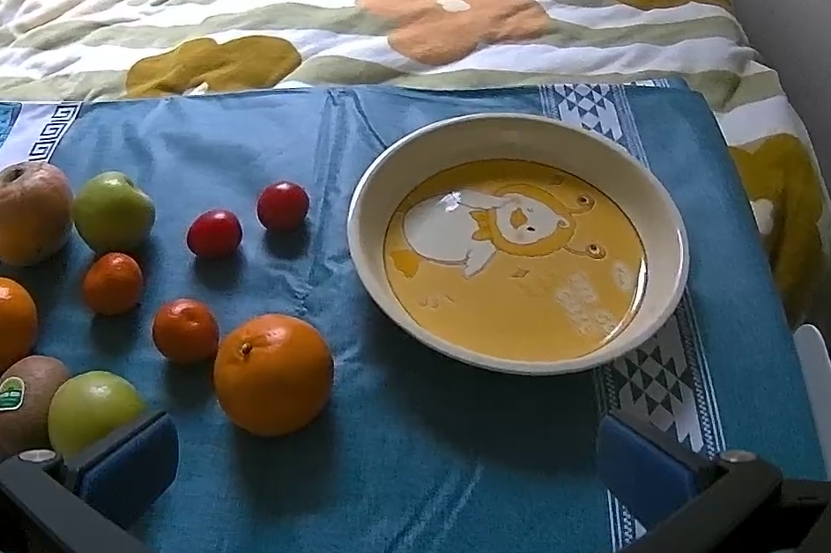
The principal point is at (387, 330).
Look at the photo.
> Using the camera axes x right, y up, z backward, what are the x, y, z coordinates of the apple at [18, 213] in cm?
(-23.0, 3.2, -37.2)
